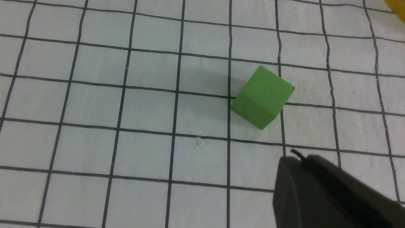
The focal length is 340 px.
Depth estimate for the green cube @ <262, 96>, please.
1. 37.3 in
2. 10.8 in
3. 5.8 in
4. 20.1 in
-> 2
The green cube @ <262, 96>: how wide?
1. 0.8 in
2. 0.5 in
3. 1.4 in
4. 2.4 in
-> 3
